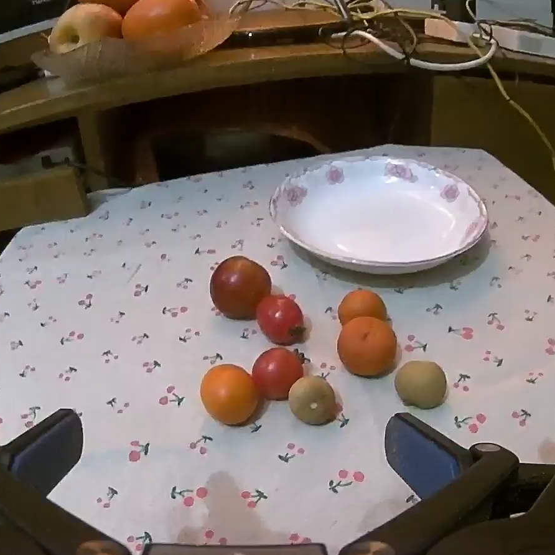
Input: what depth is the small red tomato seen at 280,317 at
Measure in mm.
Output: Depth: 282 mm.
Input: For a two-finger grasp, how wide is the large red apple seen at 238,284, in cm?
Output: It's about 3.5 cm across.
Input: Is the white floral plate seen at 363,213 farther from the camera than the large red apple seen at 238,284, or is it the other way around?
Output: The farther one is the white floral plate.
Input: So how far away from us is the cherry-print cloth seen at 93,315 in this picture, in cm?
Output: 33.6 cm from the camera.
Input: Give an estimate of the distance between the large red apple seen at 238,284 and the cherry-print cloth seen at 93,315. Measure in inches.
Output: I get 4.6 in.
